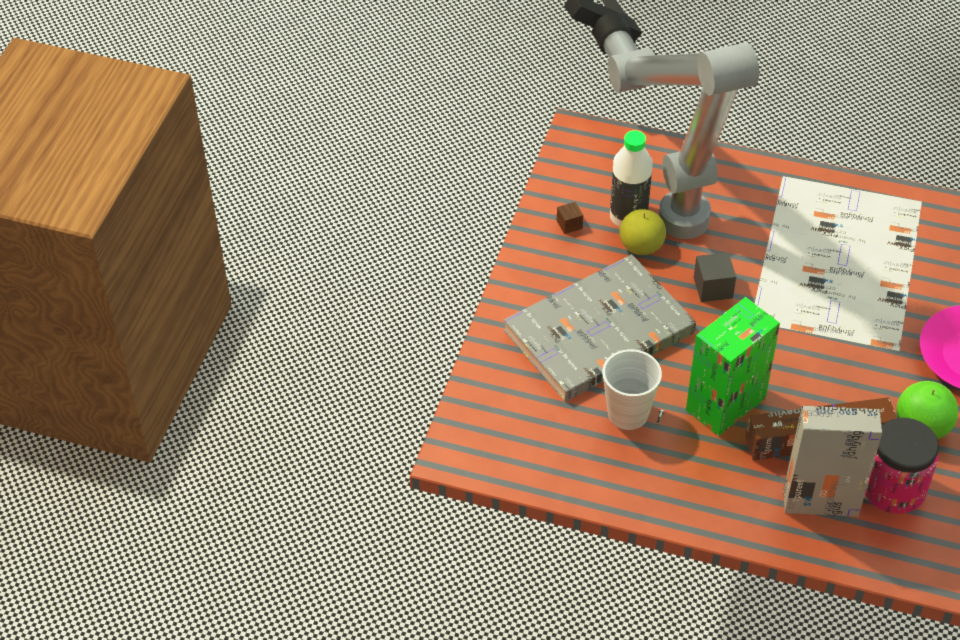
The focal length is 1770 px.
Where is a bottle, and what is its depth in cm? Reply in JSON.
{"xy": [630, 178], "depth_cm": 255.6}
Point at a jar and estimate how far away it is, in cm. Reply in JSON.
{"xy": [903, 466], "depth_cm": 223.4}
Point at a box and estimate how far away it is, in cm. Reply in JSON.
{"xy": [732, 366], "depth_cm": 228.2}
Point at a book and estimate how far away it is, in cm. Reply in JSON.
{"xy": [597, 325], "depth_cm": 249.0}
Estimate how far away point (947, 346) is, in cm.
248.7
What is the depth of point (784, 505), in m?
2.32
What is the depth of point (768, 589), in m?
3.24
